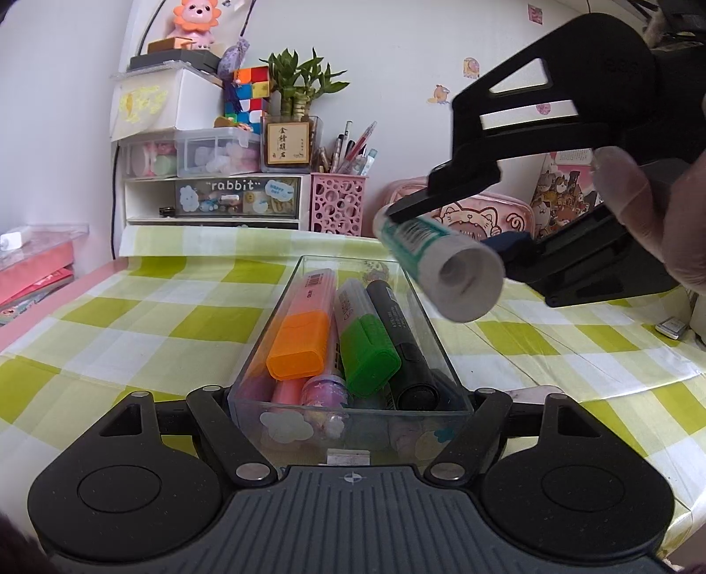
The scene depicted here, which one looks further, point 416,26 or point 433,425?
point 416,26

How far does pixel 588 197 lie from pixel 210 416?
1.497ft

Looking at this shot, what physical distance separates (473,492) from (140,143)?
39.6cm

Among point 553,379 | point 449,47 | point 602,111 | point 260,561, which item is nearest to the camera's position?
point 260,561

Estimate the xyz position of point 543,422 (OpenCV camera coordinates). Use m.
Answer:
(0.051, 0.033, 0.073)

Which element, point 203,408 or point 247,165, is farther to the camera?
point 247,165

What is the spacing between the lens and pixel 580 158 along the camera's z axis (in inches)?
13.80

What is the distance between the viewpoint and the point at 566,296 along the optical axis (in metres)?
0.14

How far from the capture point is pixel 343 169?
0.41 meters

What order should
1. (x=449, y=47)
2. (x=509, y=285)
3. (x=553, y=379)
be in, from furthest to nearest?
(x=449, y=47) > (x=509, y=285) > (x=553, y=379)

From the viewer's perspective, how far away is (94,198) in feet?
1.37

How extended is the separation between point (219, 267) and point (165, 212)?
10.2 centimetres

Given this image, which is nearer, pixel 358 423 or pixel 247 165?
pixel 358 423

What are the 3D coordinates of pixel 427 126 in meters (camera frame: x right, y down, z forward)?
(0.112, -0.255, 0.440)

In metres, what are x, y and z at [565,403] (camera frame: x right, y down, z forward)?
(0.063, 0.032, 0.080)

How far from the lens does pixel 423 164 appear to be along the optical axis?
46.2 cm

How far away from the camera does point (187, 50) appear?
0.858 feet

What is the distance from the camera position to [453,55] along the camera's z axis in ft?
1.29

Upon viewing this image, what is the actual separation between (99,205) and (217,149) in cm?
31.1

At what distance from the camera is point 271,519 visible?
0.154 feet

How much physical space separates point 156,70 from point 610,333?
0.52 meters

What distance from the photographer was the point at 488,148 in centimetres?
11.2

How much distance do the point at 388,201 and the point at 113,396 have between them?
1.172 feet
